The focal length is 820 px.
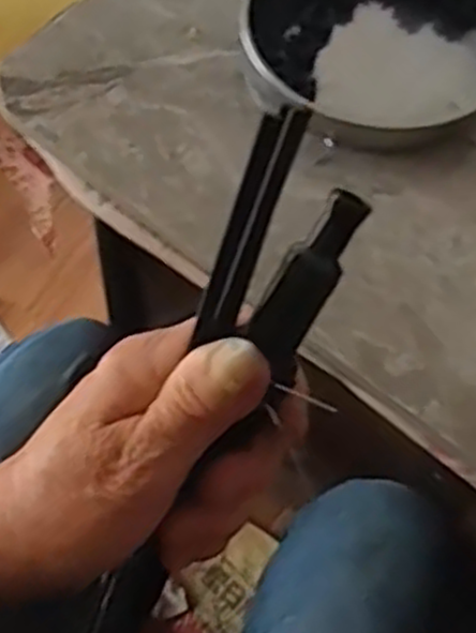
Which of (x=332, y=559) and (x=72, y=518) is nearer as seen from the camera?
(x=72, y=518)

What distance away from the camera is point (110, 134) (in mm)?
410

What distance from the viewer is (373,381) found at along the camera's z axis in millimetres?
366

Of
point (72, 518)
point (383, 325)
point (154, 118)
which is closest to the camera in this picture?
point (72, 518)

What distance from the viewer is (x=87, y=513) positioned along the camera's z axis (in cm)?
25.5

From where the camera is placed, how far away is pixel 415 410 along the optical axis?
0.362 meters

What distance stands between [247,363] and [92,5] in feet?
0.966

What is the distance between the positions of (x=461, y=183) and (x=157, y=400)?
223 mm

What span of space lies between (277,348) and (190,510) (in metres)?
0.065

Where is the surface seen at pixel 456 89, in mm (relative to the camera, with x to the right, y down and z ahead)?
(117, -122, 438)

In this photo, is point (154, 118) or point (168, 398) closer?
point (168, 398)

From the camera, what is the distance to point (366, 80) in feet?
1.418

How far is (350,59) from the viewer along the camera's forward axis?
1.462ft

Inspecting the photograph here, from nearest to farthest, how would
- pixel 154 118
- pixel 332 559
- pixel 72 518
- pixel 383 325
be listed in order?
pixel 72 518, pixel 383 325, pixel 154 118, pixel 332 559

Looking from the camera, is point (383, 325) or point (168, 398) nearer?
point (168, 398)

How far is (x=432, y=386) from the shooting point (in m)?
0.367

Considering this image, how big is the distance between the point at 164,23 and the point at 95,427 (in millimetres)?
276

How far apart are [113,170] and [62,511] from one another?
19.8 cm

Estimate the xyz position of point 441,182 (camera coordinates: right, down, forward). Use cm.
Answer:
(10.1, -6.7, 41.1)

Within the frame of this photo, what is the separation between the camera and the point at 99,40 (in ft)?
1.437

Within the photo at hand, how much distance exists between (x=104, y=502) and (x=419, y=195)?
233mm

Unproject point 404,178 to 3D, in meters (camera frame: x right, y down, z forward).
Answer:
(0.083, -0.069, 0.411)

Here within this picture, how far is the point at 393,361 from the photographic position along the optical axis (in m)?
0.370
